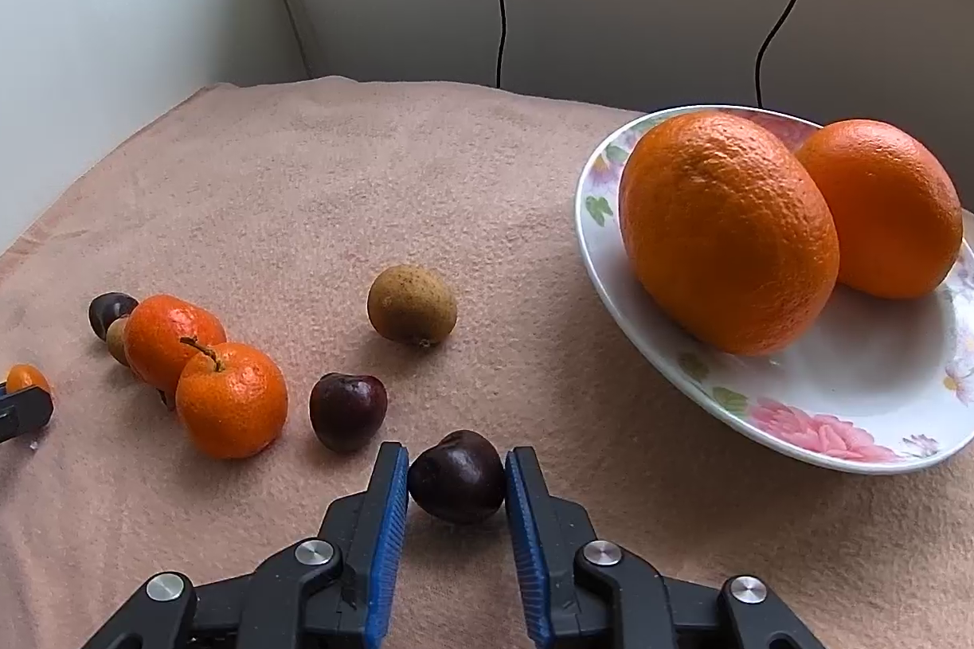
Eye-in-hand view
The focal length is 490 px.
* **width of the dark cherry at (454, 478):** 2.4 cm.
* **less depth (the dark cherry at (454, 478) vs the pink cloth at (259, 205)):** The dark cherry.
